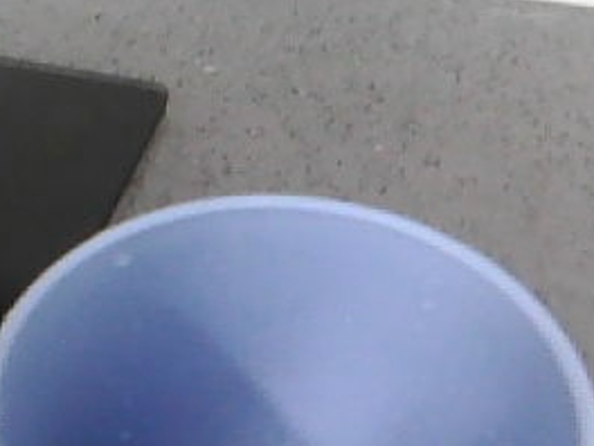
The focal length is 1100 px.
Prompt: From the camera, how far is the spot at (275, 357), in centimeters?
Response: 18.7 cm

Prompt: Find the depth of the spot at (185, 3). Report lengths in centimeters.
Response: 43.0 cm

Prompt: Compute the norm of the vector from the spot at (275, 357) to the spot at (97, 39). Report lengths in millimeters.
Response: 249 mm

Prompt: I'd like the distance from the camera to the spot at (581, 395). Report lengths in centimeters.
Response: 15.4 cm

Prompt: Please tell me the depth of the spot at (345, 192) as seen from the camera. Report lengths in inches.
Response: 13.8 in

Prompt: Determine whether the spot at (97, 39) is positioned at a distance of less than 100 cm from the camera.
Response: Yes

